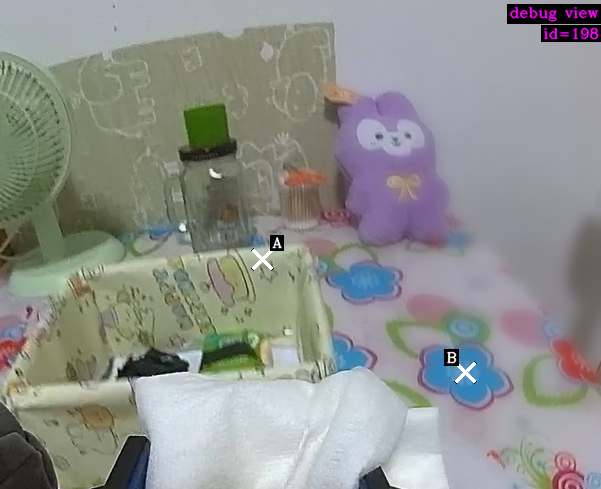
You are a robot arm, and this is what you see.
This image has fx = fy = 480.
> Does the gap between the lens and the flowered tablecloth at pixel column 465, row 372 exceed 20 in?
Nope
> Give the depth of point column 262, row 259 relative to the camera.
14.6 in
